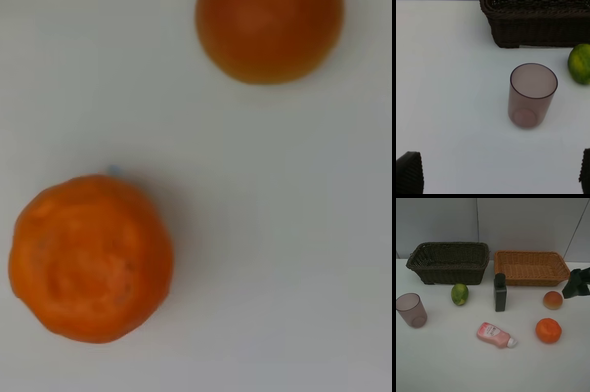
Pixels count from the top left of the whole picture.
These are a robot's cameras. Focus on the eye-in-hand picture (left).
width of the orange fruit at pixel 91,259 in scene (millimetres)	71
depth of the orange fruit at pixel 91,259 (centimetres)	24.9
